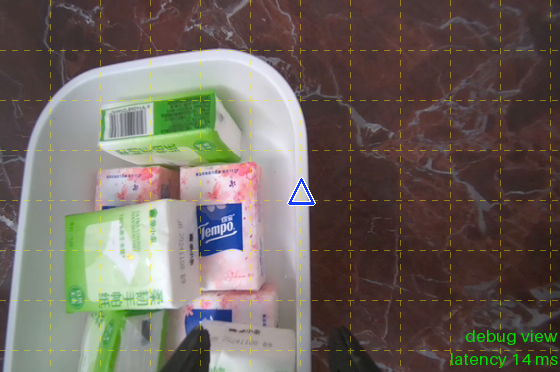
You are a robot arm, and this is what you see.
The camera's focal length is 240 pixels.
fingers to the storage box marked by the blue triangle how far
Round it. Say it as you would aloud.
six centimetres
